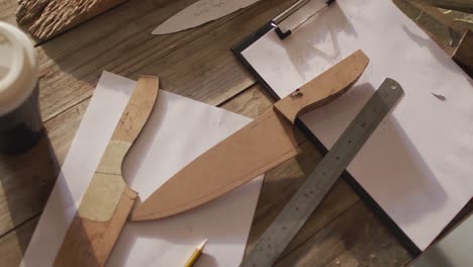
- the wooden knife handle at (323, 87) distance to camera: 36.6 inches
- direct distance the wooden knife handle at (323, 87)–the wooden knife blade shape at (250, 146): 4.5 inches
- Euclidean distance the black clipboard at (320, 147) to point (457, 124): 6.5 inches
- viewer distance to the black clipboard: 36.8 inches
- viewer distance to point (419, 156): 36.5 inches
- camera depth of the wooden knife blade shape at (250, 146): 35.7 inches
